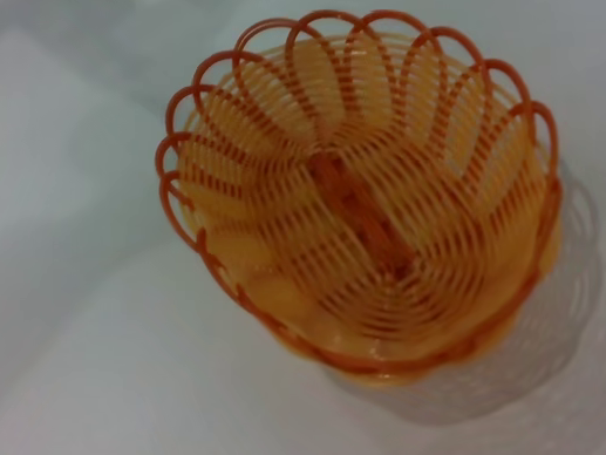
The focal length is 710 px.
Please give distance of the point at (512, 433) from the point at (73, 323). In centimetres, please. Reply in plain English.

It comes to 19.0 cm.

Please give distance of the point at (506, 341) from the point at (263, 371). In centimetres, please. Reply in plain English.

It comes to 9.1 cm.

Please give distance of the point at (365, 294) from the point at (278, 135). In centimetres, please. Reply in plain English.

It comes to 9.7 cm.

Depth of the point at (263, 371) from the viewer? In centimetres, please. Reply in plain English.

27.3 cm.

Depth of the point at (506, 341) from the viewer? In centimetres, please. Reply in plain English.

It's roughly 25.4 cm from the lens.

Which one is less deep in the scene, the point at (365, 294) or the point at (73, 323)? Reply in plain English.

The point at (365, 294) is the nearer one.

